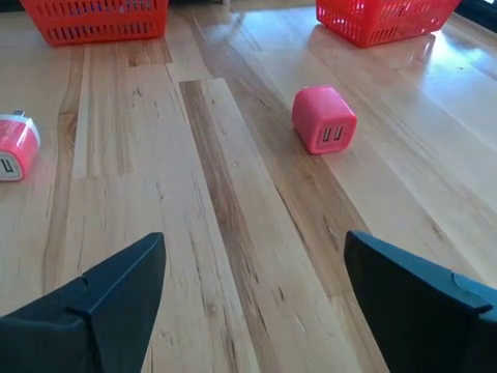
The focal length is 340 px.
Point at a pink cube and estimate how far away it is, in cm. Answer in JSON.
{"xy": [324, 118], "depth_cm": 22.6}
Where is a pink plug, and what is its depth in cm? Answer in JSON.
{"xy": [2, 148], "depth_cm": 20.2}
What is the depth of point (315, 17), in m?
0.440
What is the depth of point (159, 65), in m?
0.337
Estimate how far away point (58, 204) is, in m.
0.209
